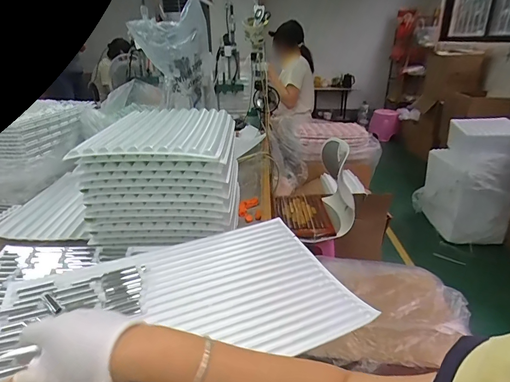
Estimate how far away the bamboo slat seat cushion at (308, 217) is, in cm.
149.8
